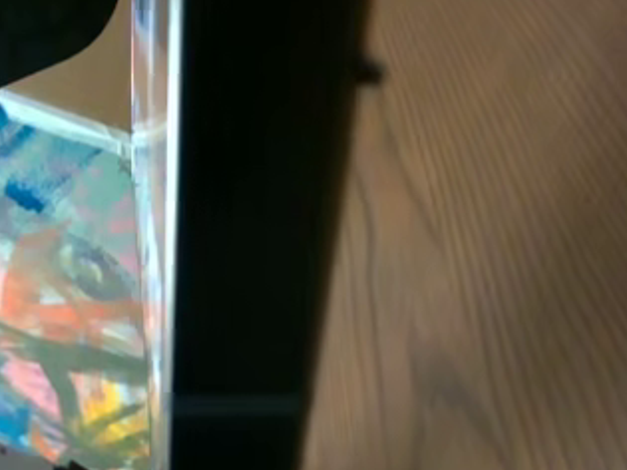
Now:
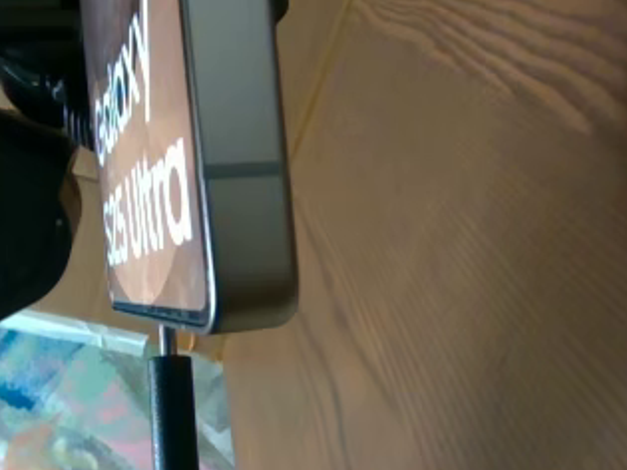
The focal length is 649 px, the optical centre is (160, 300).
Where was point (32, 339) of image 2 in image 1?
[48, 138]
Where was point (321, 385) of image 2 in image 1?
[354, 214]
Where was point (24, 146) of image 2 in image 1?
out of view
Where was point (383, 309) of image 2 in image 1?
[444, 134]
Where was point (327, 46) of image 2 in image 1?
out of view
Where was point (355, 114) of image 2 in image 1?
out of view
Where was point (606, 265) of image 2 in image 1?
out of view
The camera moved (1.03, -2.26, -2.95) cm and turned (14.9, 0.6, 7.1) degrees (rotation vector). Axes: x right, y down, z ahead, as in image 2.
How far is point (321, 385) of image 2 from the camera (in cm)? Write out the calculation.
Match in image 1: (354, 214)
Lens distortion: small
Corrected for the turn = (354, 214) rotated by (-14.9, -0.6, -7.1) degrees = (344, 360)
Parallax in y = 360 − 385 = -25 px
Pixels from centre = 360 − 300 = 60 px
Depth = (focal length × move down − pixels from centre × move ahead) ÷ parallax = (649 × (-2.26) − 60 × (-2.95)) ÷ (-25) = (-1466.74 − (-177)) ÷ (-25) = -1289.74 ÷ (-25) = 51.6 cm
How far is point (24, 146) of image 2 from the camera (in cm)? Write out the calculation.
Match in image 1: out of view, so can't triangulate
Depth by eye ≈ 23.6 cm
